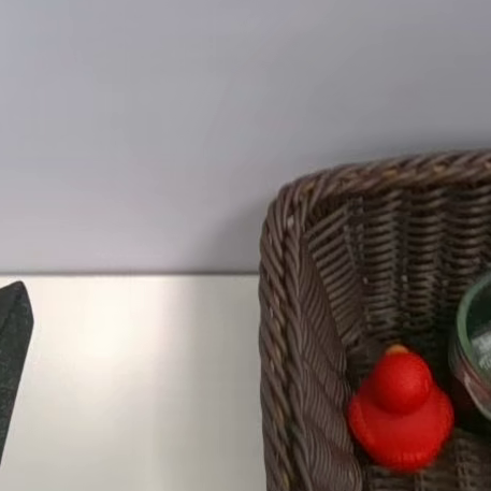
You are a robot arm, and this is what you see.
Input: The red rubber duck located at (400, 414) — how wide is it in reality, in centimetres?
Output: 4.3 cm
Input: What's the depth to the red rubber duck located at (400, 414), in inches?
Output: 12.0 in
